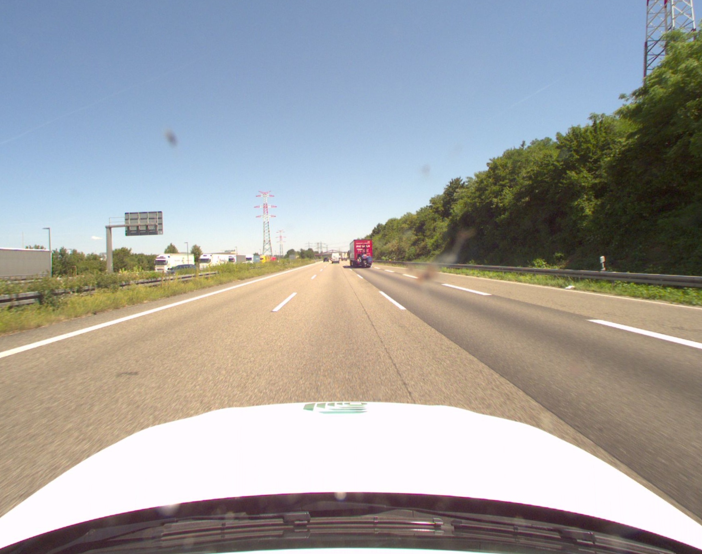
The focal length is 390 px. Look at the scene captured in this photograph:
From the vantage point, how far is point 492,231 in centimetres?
3773

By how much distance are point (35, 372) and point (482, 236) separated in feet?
127

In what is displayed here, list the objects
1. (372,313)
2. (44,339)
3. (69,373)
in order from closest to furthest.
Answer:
(69,373), (44,339), (372,313)

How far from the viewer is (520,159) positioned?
3710cm

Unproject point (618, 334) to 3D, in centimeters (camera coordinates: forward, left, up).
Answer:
(746, -480, -100)

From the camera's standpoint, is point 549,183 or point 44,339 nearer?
point 44,339

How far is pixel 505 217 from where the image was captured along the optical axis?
34203mm

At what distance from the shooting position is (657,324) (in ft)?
27.4

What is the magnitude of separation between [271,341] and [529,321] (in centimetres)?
568

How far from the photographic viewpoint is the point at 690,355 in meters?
5.98

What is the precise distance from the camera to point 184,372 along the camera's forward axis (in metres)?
5.34

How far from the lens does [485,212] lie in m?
38.4

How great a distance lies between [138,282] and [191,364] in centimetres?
1234

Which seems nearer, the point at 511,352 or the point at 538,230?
the point at 511,352

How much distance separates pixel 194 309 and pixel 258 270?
25977 millimetres

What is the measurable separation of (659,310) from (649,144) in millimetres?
13746

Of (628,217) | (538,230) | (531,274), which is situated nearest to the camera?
(628,217)

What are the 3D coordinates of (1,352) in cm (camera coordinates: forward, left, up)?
(643, 594, -126)

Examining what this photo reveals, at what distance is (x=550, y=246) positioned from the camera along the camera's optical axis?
28107 millimetres

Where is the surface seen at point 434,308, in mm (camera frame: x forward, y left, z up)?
(11383, -2320, -866)

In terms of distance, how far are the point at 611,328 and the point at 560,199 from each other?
22.5 m

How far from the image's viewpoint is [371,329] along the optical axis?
27.2 feet

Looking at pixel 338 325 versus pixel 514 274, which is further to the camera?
pixel 514 274
